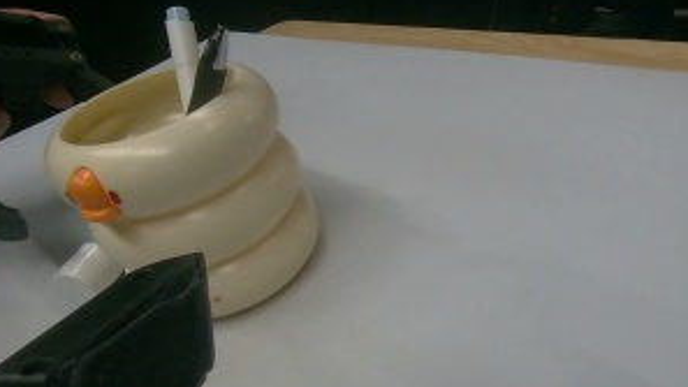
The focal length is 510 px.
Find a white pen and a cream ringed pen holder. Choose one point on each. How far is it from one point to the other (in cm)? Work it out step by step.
White pen: pixel (181, 35), depth ≈ 23.6 cm
Cream ringed pen holder: pixel (181, 184), depth ≈ 19.6 cm
Gap across the image ≈ 7.7 cm
Depth gap = 23.6 - 19.6 = 4.0 cm
Straight-line distance = sqrt(gap across the image^2 + depth gap^2) = sqrt(7.7^2 + 4.0^2) = 8.7 cm
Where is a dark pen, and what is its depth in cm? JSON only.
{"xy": [209, 77], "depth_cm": 20.1}
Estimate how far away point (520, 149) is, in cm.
31.5
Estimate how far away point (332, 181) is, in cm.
32.8
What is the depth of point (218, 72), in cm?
20.3
